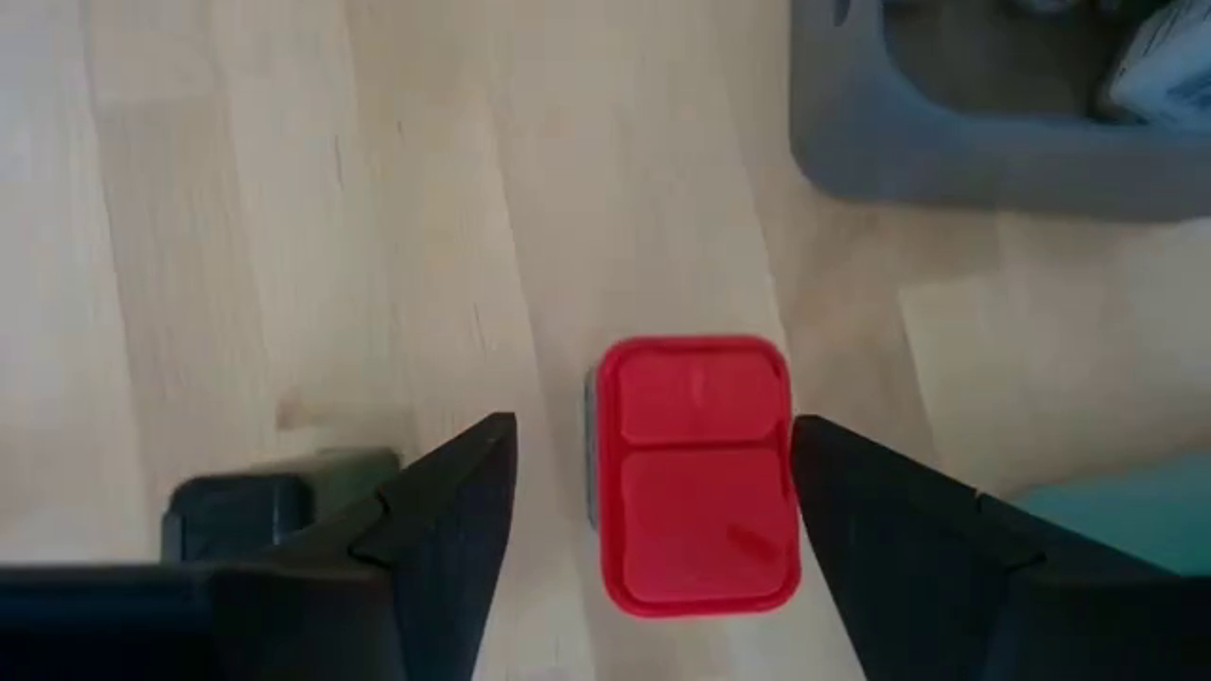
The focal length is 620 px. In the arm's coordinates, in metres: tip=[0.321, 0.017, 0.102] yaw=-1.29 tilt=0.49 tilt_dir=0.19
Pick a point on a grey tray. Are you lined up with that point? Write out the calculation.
Grey tray: pixel (984, 133)
Where the gripper would land: (639, 435)
Offset right in the picture ≈ 0.093 m
Offset up in the picture ≈ 0.078 m
Picture right, in the arm's axes = (cos(yaw), sin(yaw)) = (cos(-1.29), sin(-1.29)) = (0.277, -0.961)
Picture up, in the arm's axes = (-sin(yaw), cos(yaw)) = (0.961, 0.277)
Move = offset right × picture right + offset up × picture up = 0.093 × (0.277, -0.961) + 0.078 × (0.961, 0.277) = (0.101, -0.068) m
Target = tip + move = (0.321, 0.017) + (0.101, -0.068) = (0.422, -0.051) m
Length of the move = √(0.101² + (-0.068)²) = 0.122 m
Lined up (within 0.02 m)? 0.122 ≥ 0.02, so no
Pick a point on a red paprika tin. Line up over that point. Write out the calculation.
Red paprika tin: pixel (695, 475)
Where the gripper would land: (639, 435)
Offset right in the picture ≈ 0.013 m
Offset up in the picture ≈ -0.009 m
Picture right, in the arm's axes = (cos(yaw), sin(yaw)) = (cos(-1.29), sin(-1.29)) = (0.277, -0.961)
Picture up, in the arm's axes = (-sin(yaw), cos(yaw)) = (0.961, 0.277)
Move = offset right × picture right + offset up × picture up = 0.013 × (0.277, -0.961) + (-0.009) × (0.961, 0.277) = (-0.005, -0.015) m
Target = tip + move = (0.321, 0.017) + (-0.005, -0.015) = (0.316, 0.002) m
Length of the move = √((-0.005)² + (-0.015)²) = 0.016 m
Lined up already (within 0.02 m)? 0.016 < 0.02, so yes
